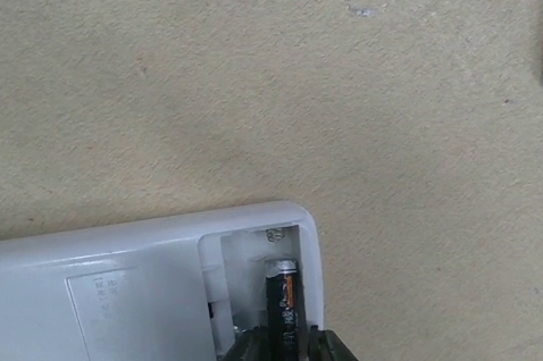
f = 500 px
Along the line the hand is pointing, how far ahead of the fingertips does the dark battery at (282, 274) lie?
0.7 cm
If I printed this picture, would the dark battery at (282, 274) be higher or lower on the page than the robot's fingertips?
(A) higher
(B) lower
A
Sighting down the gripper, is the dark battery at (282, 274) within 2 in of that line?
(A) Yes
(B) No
A
